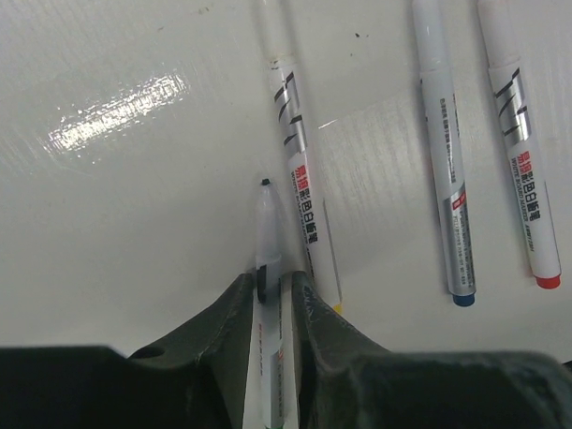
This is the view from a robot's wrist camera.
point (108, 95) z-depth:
118 millimetres
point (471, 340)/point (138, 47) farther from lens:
Point (471, 340)
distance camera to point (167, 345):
78 millimetres
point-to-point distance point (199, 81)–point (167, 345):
82 millimetres
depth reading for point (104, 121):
121 millimetres
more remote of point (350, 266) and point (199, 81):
Point (350, 266)
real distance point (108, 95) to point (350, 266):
109 millimetres
